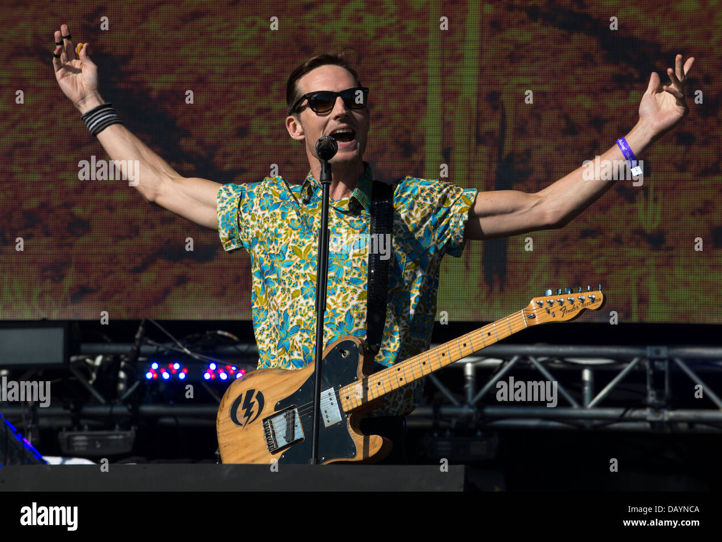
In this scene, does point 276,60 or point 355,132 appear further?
point 276,60

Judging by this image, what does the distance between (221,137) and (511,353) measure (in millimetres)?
2282

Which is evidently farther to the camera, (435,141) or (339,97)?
(435,141)

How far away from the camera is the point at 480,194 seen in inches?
117

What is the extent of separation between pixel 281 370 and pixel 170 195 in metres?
0.87

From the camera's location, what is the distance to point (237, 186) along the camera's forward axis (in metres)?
3.17

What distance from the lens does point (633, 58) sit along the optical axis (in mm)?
5088

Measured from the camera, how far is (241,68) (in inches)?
211

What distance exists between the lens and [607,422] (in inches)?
202

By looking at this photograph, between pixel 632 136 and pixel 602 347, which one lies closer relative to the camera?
pixel 632 136

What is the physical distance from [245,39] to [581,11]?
212cm

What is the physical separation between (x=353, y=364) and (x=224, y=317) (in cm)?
264

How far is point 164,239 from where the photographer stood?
531 centimetres

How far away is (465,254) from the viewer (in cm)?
524

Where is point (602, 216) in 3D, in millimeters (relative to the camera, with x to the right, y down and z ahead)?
(1490, -335, 5111)

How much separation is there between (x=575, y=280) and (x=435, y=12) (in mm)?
1894

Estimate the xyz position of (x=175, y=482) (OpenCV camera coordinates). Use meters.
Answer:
(-0.38, 0.43, 1.69)

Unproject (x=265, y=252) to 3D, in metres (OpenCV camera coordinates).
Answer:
(-0.35, -0.07, 3.02)

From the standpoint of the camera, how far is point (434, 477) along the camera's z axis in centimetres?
163

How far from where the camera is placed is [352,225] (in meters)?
2.94

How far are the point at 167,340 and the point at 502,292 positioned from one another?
7.51 ft
